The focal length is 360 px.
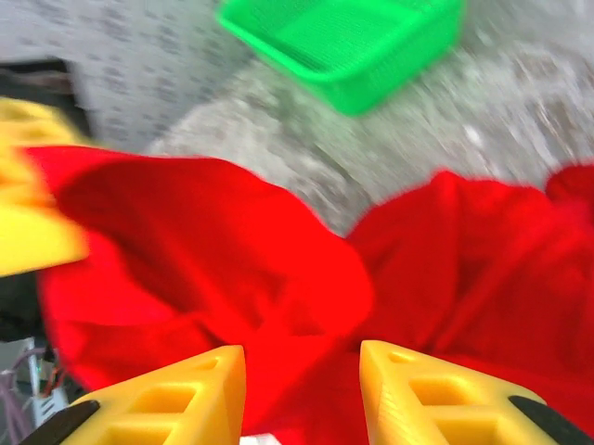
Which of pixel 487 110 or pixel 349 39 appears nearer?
pixel 487 110

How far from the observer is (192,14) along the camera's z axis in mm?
629

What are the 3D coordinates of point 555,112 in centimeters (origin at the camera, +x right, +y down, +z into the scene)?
(27.4, -11.8, 38.2)

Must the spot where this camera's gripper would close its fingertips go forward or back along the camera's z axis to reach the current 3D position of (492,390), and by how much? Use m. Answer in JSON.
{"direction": "back", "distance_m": 0.028}

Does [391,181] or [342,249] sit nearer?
[342,249]

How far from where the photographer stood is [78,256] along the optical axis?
11.6 centimetres

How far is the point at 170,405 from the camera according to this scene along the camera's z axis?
0.241 ft

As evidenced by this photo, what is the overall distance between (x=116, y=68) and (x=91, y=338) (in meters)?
0.606

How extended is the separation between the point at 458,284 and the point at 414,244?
0.046 meters

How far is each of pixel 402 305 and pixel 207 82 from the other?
605 millimetres

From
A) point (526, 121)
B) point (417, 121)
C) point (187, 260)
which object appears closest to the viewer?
point (187, 260)

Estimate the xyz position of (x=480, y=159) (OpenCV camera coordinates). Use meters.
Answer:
(0.195, -0.067, 0.385)

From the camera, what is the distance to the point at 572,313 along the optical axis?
24.2 centimetres

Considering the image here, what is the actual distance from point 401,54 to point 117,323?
421mm

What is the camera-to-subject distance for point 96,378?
0.137 m

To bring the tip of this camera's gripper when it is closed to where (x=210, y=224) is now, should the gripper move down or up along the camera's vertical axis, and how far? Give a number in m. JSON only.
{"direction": "up", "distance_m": 0.035}

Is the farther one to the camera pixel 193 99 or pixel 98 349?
pixel 193 99

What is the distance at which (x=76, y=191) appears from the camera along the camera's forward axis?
11.2 cm

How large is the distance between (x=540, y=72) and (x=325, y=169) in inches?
10.77

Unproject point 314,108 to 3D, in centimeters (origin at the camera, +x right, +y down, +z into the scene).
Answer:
(2.3, -16.8, 53.3)

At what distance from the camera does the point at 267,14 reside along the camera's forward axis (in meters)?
0.649

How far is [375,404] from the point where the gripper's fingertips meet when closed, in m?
0.022

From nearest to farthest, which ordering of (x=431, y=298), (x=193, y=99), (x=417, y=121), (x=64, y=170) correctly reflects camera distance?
(x=64, y=170), (x=431, y=298), (x=417, y=121), (x=193, y=99)

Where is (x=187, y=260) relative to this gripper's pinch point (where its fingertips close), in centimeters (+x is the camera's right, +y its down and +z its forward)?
(-4.2, -2.1, 4.3)

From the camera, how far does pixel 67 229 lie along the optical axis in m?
0.110

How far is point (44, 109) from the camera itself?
13.3cm

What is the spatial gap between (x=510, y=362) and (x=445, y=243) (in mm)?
94
